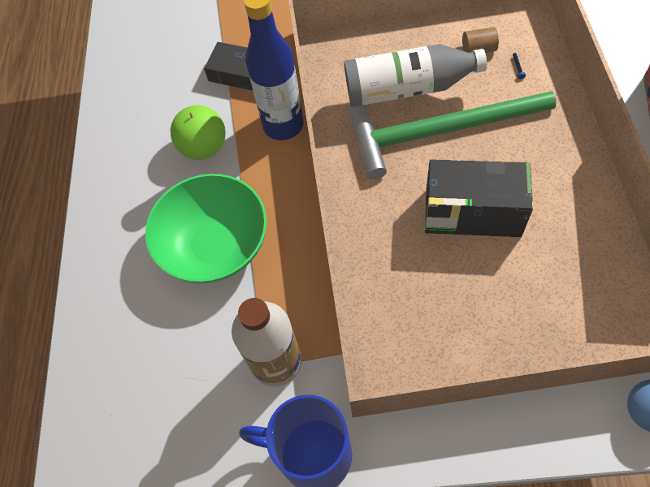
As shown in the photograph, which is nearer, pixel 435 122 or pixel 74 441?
pixel 74 441

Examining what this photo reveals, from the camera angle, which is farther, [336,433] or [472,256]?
[472,256]

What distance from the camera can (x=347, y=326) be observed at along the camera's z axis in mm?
820

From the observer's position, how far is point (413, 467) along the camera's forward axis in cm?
74.6

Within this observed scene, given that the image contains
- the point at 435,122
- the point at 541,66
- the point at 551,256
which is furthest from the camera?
the point at 541,66

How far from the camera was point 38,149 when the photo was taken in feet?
5.88

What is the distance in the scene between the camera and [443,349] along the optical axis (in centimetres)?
79.9

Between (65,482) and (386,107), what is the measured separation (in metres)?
0.64

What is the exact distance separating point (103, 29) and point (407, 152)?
54.0cm

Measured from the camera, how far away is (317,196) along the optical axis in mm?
911

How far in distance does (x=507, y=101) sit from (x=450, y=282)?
27.8 cm

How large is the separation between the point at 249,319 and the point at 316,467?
205 mm

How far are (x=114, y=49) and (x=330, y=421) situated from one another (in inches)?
26.74

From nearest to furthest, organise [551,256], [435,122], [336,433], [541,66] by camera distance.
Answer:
[336,433] → [551,256] → [435,122] → [541,66]

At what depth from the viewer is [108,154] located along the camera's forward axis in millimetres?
971

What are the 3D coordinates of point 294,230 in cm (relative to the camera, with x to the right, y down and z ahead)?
(-4.0, -1.7, 88.9)

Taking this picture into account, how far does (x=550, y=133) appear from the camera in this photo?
926mm

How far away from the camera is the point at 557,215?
86.8 centimetres

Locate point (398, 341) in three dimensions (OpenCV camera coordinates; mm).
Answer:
(88, 117, 807)

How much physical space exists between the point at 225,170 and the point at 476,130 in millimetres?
354

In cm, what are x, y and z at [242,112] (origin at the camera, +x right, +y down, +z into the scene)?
(-12.0, -19.1, 98.5)

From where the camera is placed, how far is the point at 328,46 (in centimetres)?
102.6
